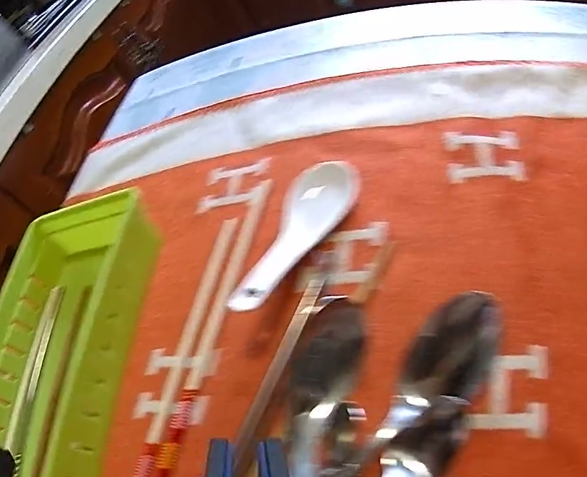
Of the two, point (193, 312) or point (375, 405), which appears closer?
point (375, 405)

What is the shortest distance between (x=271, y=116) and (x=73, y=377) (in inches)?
9.75

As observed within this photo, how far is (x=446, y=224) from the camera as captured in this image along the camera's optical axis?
237mm

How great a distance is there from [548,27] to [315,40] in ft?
0.765

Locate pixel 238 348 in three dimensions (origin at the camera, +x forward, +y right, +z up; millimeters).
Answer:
(234, -30, -60)

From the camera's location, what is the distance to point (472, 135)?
10.65 inches

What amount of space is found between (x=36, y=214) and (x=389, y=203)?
1.418 ft

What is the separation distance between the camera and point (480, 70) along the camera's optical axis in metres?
0.307

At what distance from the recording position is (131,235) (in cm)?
26.9

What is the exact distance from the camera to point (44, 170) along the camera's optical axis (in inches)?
19.70

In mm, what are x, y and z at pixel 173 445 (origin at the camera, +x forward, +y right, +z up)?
(208, -64, -109)

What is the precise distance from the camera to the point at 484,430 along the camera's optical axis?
168 millimetres

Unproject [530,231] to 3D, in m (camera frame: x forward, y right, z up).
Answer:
(0.218, 0.132, 0.011)

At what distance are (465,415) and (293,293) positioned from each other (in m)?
0.115

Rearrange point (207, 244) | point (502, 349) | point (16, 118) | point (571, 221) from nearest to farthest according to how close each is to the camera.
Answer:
point (502, 349) → point (571, 221) → point (207, 244) → point (16, 118)

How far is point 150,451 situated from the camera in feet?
0.689

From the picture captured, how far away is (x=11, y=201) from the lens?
1.451 feet

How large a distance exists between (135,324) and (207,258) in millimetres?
64

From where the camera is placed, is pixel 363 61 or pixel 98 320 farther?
pixel 363 61

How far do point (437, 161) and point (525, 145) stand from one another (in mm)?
63

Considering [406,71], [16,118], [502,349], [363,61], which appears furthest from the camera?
[16,118]

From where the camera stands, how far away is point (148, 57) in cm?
73.6

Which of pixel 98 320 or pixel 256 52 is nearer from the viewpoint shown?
pixel 98 320
